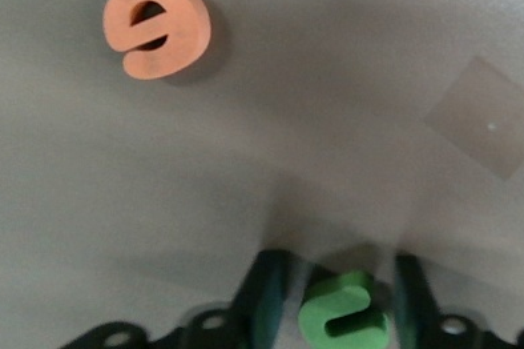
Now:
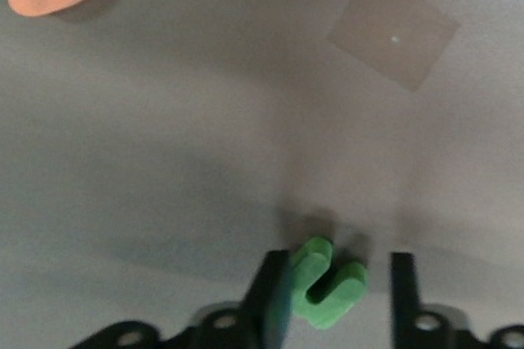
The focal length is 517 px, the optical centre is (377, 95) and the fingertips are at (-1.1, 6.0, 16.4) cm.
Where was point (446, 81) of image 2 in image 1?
out of view
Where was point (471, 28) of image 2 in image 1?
out of view
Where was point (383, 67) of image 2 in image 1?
[476, 152]
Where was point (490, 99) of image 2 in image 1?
out of view
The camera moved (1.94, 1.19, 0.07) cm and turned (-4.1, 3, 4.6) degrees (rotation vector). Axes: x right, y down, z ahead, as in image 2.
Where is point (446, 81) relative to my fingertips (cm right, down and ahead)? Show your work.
In image 1: out of view, so can't triangulate
Depth ≈ 14.9 cm
Right of the camera = (x − centre x) × depth / focal length = (446 − 377) × 14.9 / 517 = 2.0 cm
Down from the camera = (y − centre y) × depth / focal length = (81 − 95) × 14.9 / 517 = -0.4 cm
From the fingertips = (right, down, depth) − fingertips = (2.0, -0.4, 14.9) − (-1.1, 6.0, 16.4) = (3.1, -6.4, -1.5) cm
Would the fingertips close on that exact spot? no
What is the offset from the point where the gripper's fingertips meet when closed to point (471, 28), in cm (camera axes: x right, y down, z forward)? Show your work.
In image 1: out of view, so can't triangulate
Depth ≈ 14.5 cm
Right of the camera = (x − centre x) × depth / focal length = (471 − 377) × 14.5 / 517 = 2.6 cm
Down from the camera = (y − centre y) × depth / focal length = (28 − 95) × 14.5 / 517 = -1.9 cm
From the fingertips = (right, down, depth) − fingertips = (2.6, -1.9, 14.5) − (-1.1, 6.0, 16.4) = (3.7, -7.9, -1.9) cm
Would the fingertips close on that exact spot? no
